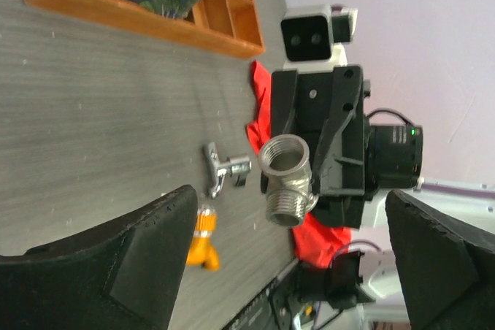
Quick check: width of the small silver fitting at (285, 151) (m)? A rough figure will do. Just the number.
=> 0.02
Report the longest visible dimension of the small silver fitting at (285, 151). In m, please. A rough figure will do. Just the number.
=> 0.05
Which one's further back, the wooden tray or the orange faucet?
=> wooden tray
